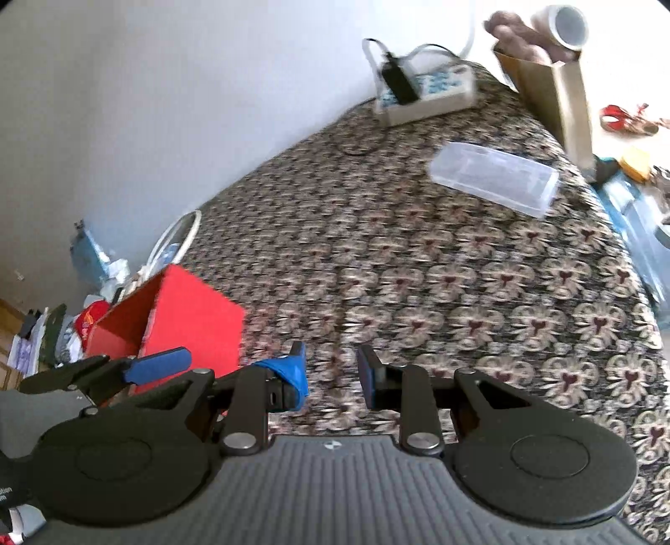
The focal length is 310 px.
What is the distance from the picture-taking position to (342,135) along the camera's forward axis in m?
0.545

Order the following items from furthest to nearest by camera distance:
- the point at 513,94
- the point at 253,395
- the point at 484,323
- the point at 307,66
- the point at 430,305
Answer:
the point at 307,66
the point at 513,94
the point at 430,305
the point at 484,323
the point at 253,395

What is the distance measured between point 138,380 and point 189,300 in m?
0.183

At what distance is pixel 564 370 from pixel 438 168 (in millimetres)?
243

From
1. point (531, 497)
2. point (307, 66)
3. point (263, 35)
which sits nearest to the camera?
point (531, 497)

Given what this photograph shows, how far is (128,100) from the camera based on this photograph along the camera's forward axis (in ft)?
1.737

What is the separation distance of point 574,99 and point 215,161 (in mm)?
730

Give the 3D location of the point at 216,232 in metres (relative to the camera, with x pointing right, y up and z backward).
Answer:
(-0.249, 0.087, -0.632)

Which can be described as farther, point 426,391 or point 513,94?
point 513,94

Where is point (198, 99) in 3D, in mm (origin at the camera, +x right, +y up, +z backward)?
(-292, 375, -554)

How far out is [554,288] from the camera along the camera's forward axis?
0.211 meters

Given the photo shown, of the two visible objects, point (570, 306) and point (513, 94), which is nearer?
point (570, 306)

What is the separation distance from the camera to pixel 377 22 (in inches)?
16.85

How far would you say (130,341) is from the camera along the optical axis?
19.78 inches

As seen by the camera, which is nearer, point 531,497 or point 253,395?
point 531,497

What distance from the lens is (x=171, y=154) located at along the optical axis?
663 millimetres

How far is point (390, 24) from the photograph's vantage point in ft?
1.405

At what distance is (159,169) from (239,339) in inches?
22.34

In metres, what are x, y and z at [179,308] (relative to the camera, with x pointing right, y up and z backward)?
(-0.178, -0.041, -0.327)

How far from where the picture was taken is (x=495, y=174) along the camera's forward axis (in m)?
0.272

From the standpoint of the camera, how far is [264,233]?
51.4cm

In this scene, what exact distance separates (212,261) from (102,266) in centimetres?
62.4

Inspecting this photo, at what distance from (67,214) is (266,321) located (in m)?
0.973
